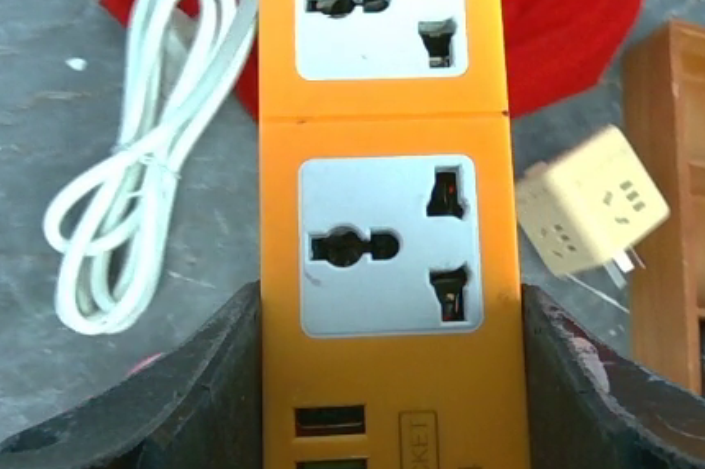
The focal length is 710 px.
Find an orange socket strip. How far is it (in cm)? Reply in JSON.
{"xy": [394, 404], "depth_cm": 12.7}
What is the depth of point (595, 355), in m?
0.104
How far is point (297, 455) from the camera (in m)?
0.125
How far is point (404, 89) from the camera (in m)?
0.135
